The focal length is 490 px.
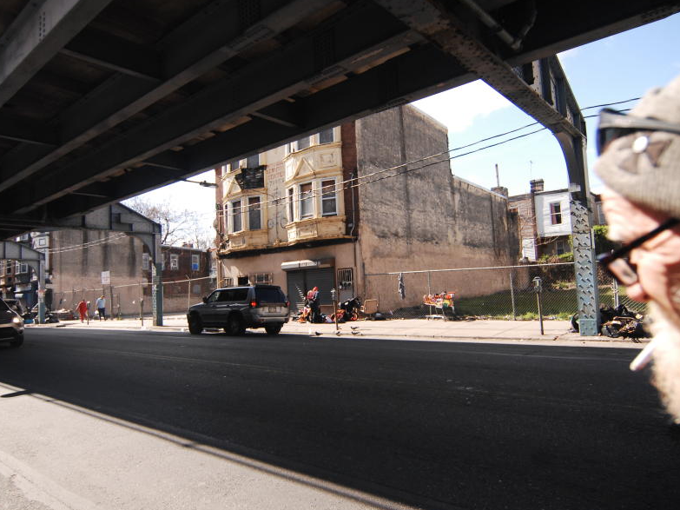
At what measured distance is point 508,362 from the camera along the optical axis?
914 cm

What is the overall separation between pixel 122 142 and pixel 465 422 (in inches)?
444

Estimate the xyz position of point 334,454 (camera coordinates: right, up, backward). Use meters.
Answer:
(-0.05, -1.84, -4.56)

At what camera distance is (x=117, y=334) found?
67.8 ft

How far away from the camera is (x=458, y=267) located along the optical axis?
35260mm

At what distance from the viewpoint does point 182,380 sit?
27.6 feet

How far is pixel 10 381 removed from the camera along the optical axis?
881cm

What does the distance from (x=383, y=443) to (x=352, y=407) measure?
1.40 m

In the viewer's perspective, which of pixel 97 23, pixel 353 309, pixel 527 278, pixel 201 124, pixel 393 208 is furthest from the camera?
pixel 527 278

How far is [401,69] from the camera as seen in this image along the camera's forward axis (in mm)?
9315

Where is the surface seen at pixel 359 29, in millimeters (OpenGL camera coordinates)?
(299, 3605, -7850)

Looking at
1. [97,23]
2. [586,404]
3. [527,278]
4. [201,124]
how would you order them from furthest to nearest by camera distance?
[527,278]
[201,124]
[97,23]
[586,404]

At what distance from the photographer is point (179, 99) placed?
429 inches

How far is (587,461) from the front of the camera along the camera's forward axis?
4.19 m

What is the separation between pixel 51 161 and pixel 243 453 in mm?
11152

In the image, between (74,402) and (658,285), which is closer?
(658,285)

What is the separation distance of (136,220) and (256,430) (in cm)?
2265

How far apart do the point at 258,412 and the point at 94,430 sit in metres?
1.87

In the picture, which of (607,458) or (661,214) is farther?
(607,458)

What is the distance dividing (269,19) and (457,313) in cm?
1673

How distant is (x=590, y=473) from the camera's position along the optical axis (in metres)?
3.94

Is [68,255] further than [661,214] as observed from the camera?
Yes

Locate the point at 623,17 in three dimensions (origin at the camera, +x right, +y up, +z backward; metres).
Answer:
(4.06, 3.41, -7.19)
